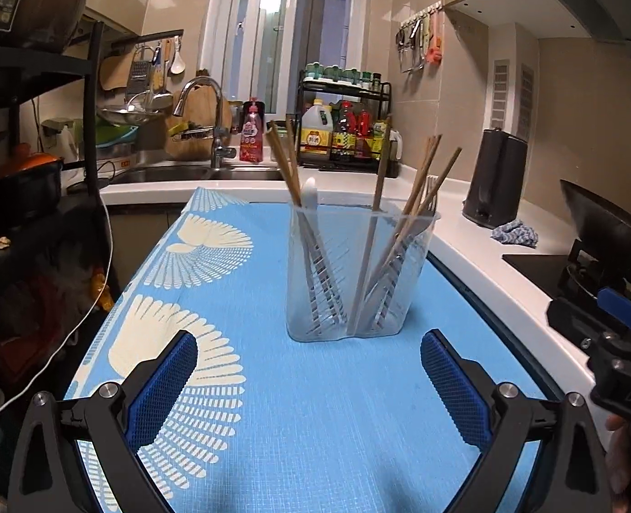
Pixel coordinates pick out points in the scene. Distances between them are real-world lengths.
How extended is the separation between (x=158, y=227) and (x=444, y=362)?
794 millimetres

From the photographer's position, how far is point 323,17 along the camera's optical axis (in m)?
1.022

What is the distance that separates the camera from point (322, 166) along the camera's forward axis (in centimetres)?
106.7

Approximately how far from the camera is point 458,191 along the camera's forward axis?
92.5cm

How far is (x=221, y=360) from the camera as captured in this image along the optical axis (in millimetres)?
266

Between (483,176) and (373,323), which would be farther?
(483,176)

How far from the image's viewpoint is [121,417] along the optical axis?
0.055 meters

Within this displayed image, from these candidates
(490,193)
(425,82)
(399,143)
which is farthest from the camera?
(399,143)

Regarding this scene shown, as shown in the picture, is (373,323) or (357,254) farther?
(373,323)

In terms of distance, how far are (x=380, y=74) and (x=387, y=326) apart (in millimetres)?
1173

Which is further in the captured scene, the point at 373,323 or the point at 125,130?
the point at 125,130

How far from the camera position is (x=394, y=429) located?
0.685ft

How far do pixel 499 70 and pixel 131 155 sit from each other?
153.3 centimetres

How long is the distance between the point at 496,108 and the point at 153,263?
3.665 feet

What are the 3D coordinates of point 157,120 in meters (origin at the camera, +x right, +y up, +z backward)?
(-0.710, 0.611, -1.005)

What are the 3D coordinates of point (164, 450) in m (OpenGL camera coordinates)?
(-0.121, -0.158, -0.161)

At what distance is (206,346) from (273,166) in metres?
0.977

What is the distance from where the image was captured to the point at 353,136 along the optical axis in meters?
1.087

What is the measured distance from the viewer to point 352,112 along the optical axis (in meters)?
1.060

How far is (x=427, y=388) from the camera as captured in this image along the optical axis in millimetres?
253

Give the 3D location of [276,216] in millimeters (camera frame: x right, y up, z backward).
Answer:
(-90, 91, -636)

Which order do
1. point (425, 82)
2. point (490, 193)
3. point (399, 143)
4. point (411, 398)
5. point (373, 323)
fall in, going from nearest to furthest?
point (411, 398), point (373, 323), point (490, 193), point (425, 82), point (399, 143)

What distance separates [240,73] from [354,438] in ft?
4.735
